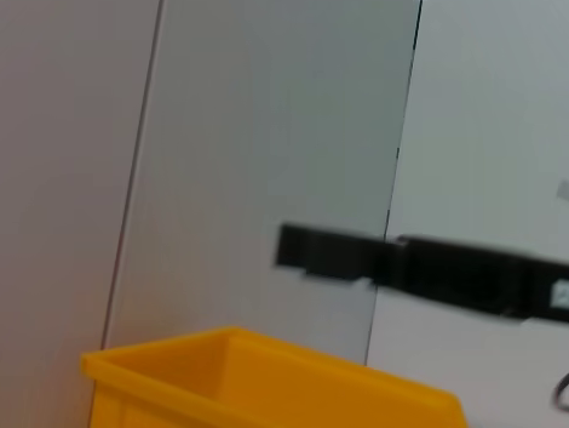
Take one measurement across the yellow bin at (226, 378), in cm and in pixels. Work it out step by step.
True span: about 18.8 cm
Edge pixels: (91, 378), (397, 378)
Span in pixels = 397 - 91 = 306 px
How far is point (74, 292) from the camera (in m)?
0.44
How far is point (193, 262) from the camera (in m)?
0.54
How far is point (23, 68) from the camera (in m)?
0.40
